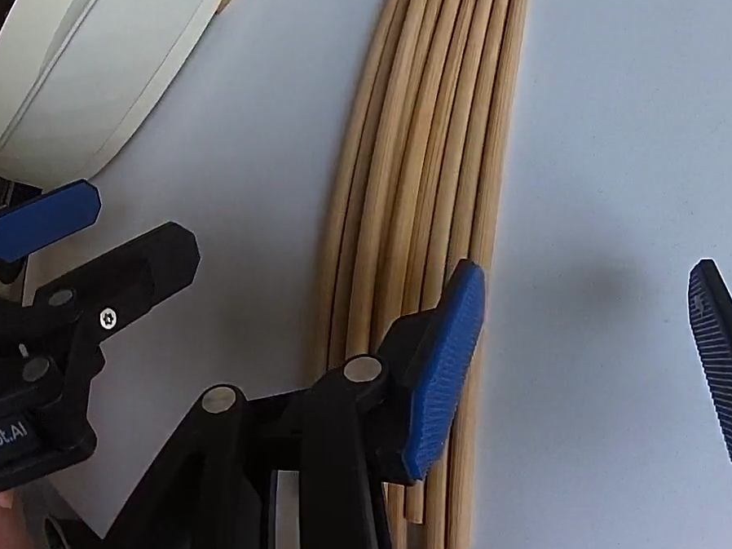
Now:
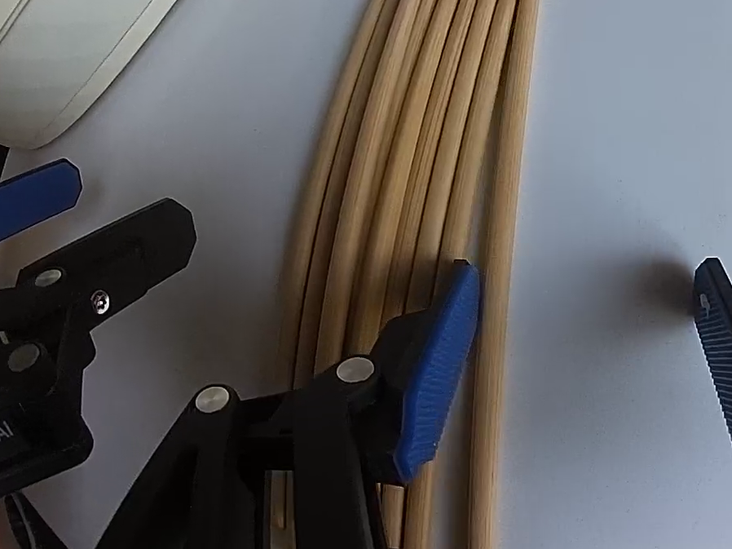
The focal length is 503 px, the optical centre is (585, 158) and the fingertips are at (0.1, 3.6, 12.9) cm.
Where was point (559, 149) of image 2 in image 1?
[551, 159]
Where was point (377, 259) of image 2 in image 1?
[396, 259]
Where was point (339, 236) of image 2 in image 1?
[362, 240]
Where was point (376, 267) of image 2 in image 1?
[395, 265]
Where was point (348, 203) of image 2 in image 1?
[368, 213]
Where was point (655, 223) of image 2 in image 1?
[645, 223]
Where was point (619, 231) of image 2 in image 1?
[609, 232]
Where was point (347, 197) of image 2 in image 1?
[367, 209]
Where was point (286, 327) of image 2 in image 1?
[318, 320]
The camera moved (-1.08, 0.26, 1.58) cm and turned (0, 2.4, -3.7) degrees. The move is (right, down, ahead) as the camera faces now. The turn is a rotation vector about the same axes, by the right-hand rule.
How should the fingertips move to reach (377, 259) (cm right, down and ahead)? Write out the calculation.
Match in image 1: (396, 259)
Lens distortion: too large to triangulate
Estimated depth ≈ 12.5 cm
Right of the camera ≈ -5.6 cm
Down from the camera ≈ 2.7 cm
Offset = (right, down, depth) - fingertips = (-5.6, 2.7, 12.5) - (0.1, 3.6, 12.9) = (-5.7, -0.9, -0.4) cm
If I closed now, would that point be between the fingertips? no
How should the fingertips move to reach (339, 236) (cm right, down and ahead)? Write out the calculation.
Match in image 1: (362, 240)
Lens distortion: too large to triangulate
Estimated depth ≈ 12.6 cm
Right of the camera ≈ -6.8 cm
Down from the camera ≈ 2.2 cm
Offset = (right, down, depth) - fingertips = (-6.8, 2.2, 12.6) - (0.1, 3.6, 12.9) = (-6.9, -1.4, -0.3) cm
If I closed now, would that point be between the fingertips? no
